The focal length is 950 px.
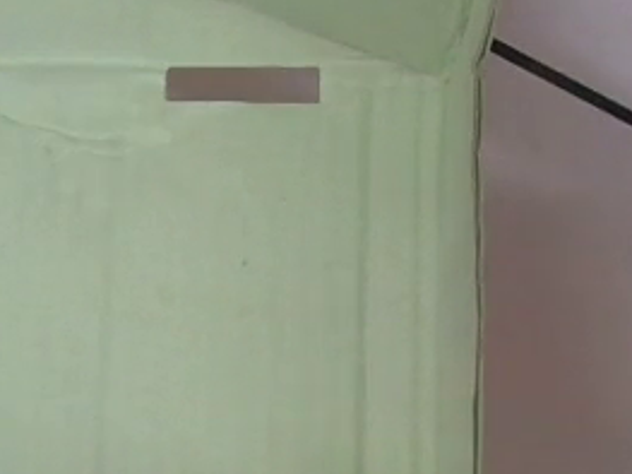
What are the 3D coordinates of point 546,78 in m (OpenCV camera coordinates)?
(0.052, -0.035, 0.212)

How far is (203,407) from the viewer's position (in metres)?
0.121

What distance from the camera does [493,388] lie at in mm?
175

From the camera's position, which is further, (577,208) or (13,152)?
(577,208)

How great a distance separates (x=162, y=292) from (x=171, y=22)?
3.8cm

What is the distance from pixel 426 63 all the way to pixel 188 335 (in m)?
0.049

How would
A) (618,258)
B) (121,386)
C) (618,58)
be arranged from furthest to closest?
1. (618,58)
2. (618,258)
3. (121,386)

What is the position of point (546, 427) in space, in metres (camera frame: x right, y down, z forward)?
(0.043, 0.036, 0.173)

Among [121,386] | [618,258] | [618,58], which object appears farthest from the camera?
[618,58]

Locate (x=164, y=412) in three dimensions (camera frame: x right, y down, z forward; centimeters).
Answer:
(-1.9, 2.2, 12.1)

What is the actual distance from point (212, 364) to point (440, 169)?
0.130 feet

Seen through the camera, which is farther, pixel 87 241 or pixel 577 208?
pixel 577 208

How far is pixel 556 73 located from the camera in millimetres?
214

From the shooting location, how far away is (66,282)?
0.128 m

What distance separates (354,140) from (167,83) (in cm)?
2.7

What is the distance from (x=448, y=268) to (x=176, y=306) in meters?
0.035

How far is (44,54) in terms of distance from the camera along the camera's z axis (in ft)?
0.449

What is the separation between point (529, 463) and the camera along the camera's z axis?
6.65 inches

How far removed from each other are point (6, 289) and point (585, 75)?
0.456ft

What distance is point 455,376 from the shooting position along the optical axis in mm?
119

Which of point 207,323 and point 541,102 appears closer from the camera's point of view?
point 207,323

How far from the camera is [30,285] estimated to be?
128 mm

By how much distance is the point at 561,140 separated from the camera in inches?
8.05
